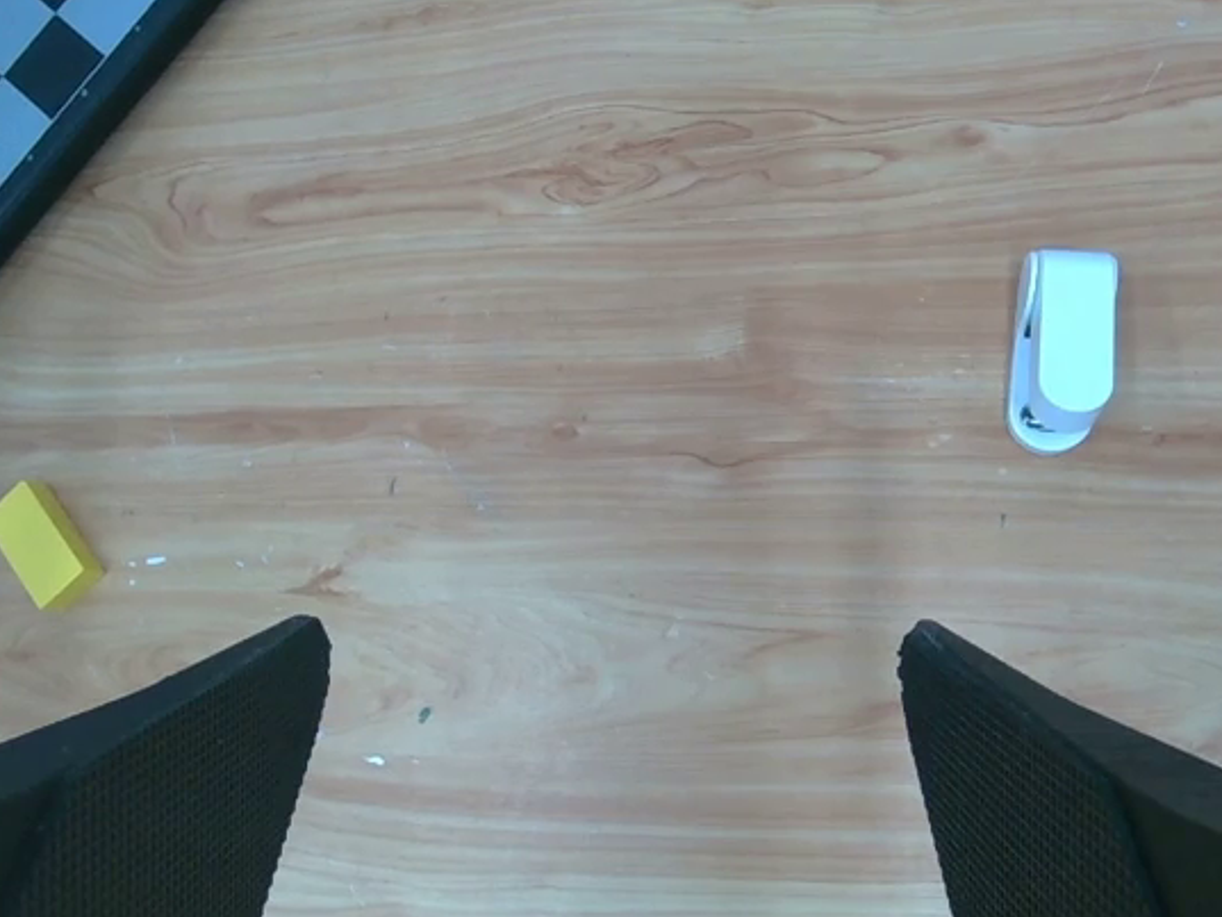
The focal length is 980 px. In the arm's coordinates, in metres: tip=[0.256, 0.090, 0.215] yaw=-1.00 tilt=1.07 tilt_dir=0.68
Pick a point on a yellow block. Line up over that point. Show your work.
Yellow block: pixel (30, 529)
Going straight down, the gripper lands at: (750, 674)
Error right in the picture ≈ -0.288 m
Error up in the picture ≈ 0.058 m
Picture right, in the arm's axes = (cos(yaw), sin(yaw)) = (cos(-1.00), sin(-1.00)) = (0.540, -0.841)
Picture up, in the arm's axes = (-sin(yaw), cos(yaw)) = (0.841, 0.540)
Move = error right × picture right + error up × picture up = -0.288 × (0.540, -0.841) + 0.058 × (0.841, 0.540) = (-0.107, 0.274) m
Goal = tip + move = (0.256, 0.090) + (-0.107, 0.274) = (0.149, 0.364) m
Length of the move = √((-0.107)² + 0.274²) = 0.294 m
Lined up to begin with (within 0.02 m)? 0.294 ≥ 0.02, so no
